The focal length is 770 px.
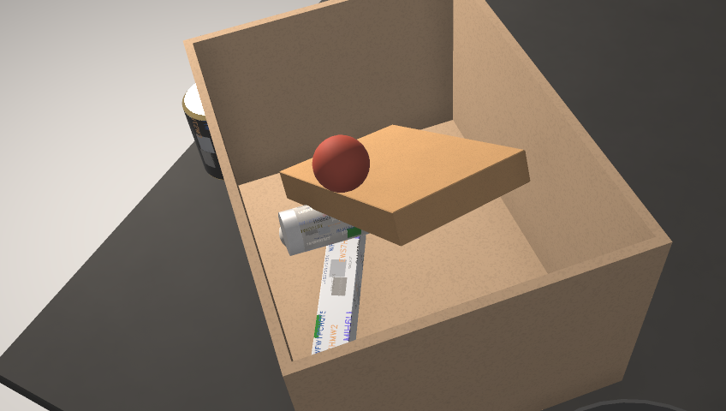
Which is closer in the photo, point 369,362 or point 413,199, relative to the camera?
point 369,362

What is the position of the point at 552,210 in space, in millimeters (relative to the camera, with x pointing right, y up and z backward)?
(185, -5, -747)

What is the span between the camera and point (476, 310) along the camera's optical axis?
0.54 metres

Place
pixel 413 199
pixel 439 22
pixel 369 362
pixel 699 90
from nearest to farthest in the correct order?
pixel 369 362, pixel 413 199, pixel 439 22, pixel 699 90

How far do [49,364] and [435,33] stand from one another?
54.9 centimetres

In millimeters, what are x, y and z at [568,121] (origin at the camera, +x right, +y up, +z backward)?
(176, 72, -654)

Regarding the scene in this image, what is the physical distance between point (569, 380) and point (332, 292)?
9.52 inches

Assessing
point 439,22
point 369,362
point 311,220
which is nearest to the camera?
point 369,362

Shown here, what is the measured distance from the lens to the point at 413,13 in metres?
0.83

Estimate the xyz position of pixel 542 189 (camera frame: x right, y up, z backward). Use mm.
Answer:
(177, 16, -757)

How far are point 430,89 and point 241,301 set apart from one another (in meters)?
0.34

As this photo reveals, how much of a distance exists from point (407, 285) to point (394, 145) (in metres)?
0.15

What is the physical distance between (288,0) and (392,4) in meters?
1.92

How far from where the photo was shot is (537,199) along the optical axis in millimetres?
779

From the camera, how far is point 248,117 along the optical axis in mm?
864

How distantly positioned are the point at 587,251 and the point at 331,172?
0.24 metres

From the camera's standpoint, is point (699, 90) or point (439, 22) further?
point (699, 90)

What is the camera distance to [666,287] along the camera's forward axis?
0.80m

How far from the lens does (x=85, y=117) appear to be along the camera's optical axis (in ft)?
7.72

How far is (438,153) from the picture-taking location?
748 mm

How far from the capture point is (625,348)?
0.68 m

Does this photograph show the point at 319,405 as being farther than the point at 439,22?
No

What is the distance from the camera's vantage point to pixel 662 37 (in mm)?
1047
